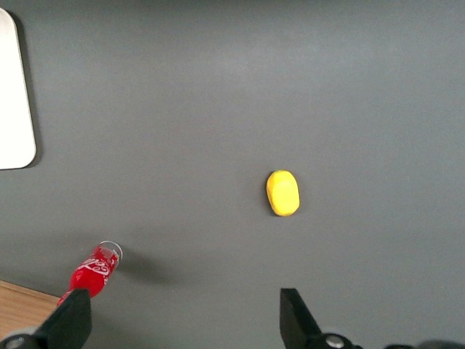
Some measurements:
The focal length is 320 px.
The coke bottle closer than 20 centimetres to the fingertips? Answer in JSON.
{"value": false}
